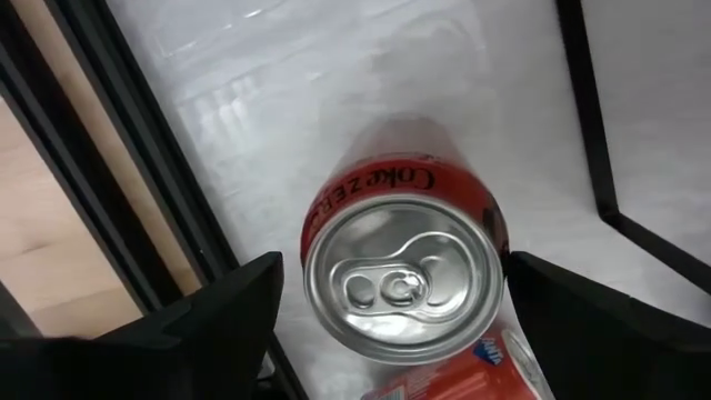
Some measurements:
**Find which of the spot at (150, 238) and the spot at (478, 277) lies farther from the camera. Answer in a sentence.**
Between the spot at (150, 238) and the spot at (478, 277), the one lying at greater depth is the spot at (150, 238).

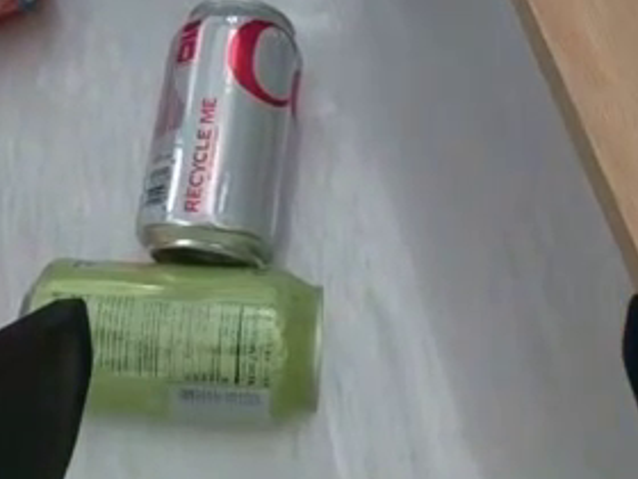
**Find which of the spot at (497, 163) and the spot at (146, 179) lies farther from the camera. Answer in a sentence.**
Between the spot at (497, 163) and the spot at (146, 179), the one lying at greater depth is the spot at (497, 163).

